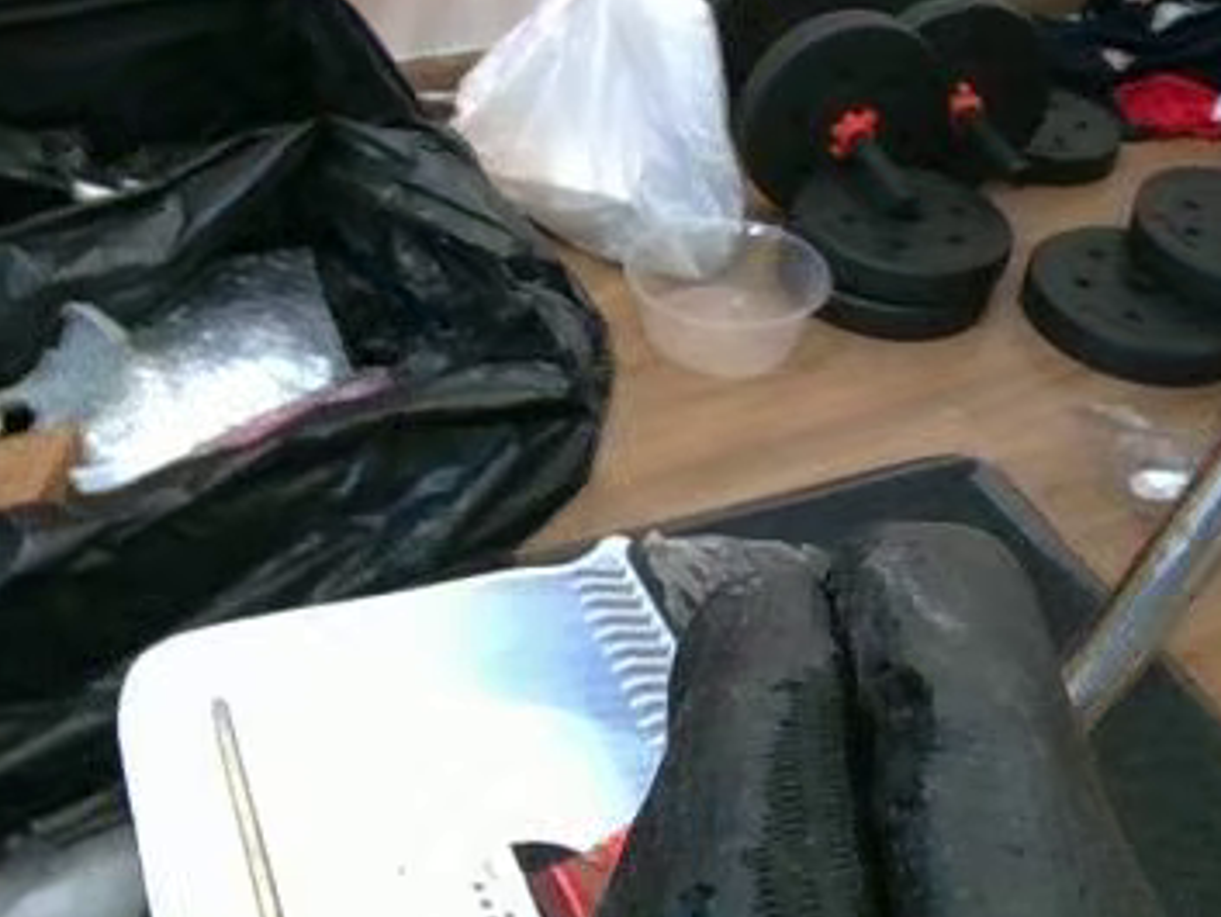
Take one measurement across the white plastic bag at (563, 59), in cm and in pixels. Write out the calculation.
Physical size ≈ 20.9 cm
Edges: (474, 66), (716, 49)
Apparent size = √((716 - 474)² + (66 - 49)²) = 243 px
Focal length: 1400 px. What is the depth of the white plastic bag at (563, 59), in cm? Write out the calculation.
Depth = focal length × physical size / apparent size = 1400 × 20.9 / 243 = 120.4 cm
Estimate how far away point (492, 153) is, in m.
1.20
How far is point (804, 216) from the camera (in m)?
1.21
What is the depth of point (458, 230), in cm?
81.6
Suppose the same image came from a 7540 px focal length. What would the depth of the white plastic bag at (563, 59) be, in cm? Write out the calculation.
Depth = focal length × physical size / apparent size = 7540 × 20.9 / 243 = 648.5 cm
